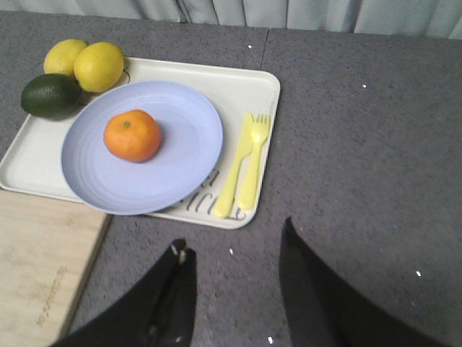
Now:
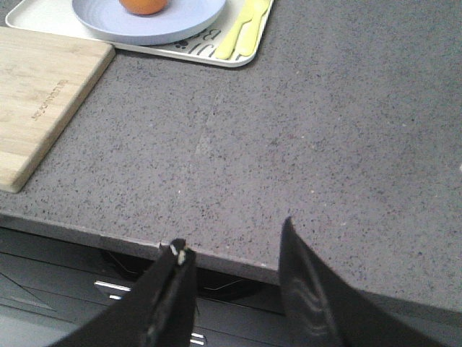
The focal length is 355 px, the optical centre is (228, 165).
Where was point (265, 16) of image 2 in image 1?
[265, 146]
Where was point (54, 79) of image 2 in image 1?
[53, 266]
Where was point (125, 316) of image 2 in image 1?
on the gripper
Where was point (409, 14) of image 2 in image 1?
[423, 127]
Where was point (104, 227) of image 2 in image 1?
out of view
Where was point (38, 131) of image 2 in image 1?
[45, 342]
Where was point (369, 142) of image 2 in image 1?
hidden
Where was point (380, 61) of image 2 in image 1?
[390, 206]
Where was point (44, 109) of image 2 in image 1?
[47, 311]
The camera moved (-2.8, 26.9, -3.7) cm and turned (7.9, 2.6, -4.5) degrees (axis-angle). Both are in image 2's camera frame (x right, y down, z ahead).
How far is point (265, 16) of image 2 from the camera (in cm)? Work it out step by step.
In image 1: (265, 146)
Lens distortion: small
Without the rotation = (265, 146) rotated by (-7.9, -2.6, 4.5) degrees = (248, 197)
Disparity in y = 197 - 16 = 181 px
Pixels from centre = 197 - 165 = 32 px
Depth = (focal length · move down - pixels from centre · move ahead) / disparity = (355 · 26.9 - 32 · (-3.7)) / 181 = (9549.5 - (-118.4)) / 181 = 9667.9 / 181 = 53.4 cm
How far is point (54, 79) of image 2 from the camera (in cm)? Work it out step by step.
In image 1: (53, 266)
Lens distortion: small
Without the rotation = (53, 266) rotated by (-7.9, -2.6, 4.5) degrees = (13, 309)
Disparity in y = 309 - 79 = 230 px
Pixels from centre = 309 - 165 = 144 px
Depth = (focal length · move down - pixels from centre · move ahead) / disparity = (355 · 26.9 - 144 · (-3.7)) / 230 = (9549.5 - (-532.8)) / 230 = 10082.3 / 230 = 43.8 cm
